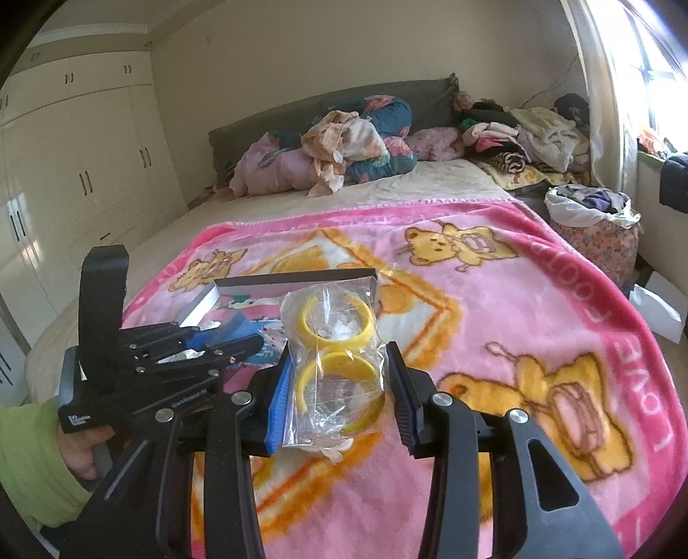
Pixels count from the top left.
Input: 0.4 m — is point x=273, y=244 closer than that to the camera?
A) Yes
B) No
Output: B
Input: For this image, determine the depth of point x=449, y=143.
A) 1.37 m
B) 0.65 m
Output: A
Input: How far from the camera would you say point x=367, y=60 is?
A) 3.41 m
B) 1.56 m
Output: B
